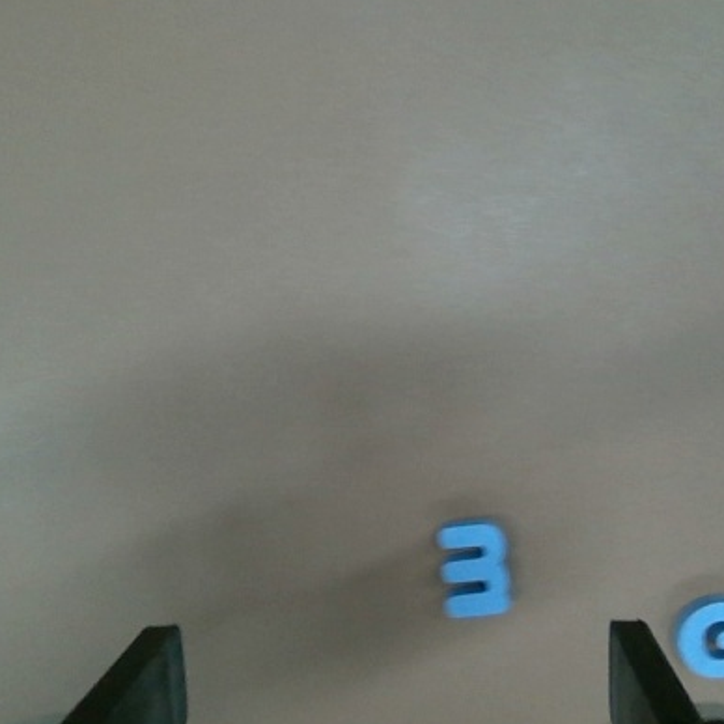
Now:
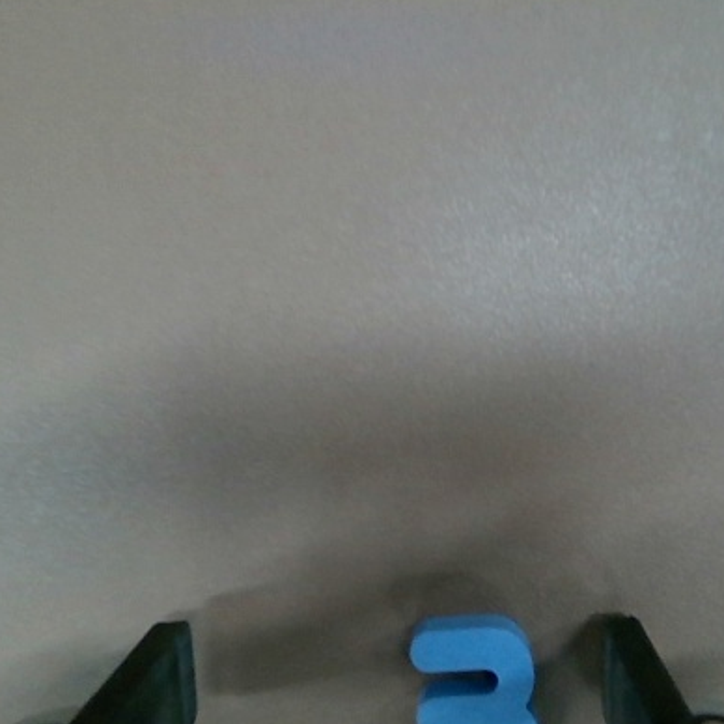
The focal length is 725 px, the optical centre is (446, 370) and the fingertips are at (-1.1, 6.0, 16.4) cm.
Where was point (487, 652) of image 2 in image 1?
[476, 537]
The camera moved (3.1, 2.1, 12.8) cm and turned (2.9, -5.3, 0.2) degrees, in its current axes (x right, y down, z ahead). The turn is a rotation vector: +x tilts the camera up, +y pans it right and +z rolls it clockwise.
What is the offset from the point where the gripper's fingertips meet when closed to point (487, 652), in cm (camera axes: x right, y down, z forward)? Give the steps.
In image 1: (476, 537)
Lens distortion: small
Without the rotation = (476, 537) rotated by (-2.9, 5.3, -0.2) degrees = (545, 577)
Parallax in y = 577 - 652 = -75 px
Pixels from centre = 577 - 370 = 207 px
Depth = (focal length * move down - pixels from centre * move ahead) / parallax = (725 * 2.1 - 207 * 12.8) / (-75) = (1522.5 - 2649.6) / (-75) = -1127.1 / (-75) = 15.0 cm
Right of the camera = (x - centre x) * depth / focal length = (487 - 446) * 15.0 / 725 = 0.8 cm
Down from the camera = (y - centre y) * depth / focal length = (652 - 370) * 15.0 / 725 = 5.8 cm
From the fingertips = (right, down, depth) - fingertips = (0.8, 5.8, 15.0) - (-1.1, 6.0, 16.4) = (1.9, -0.2, -1.4) cm
Between the fingers? yes
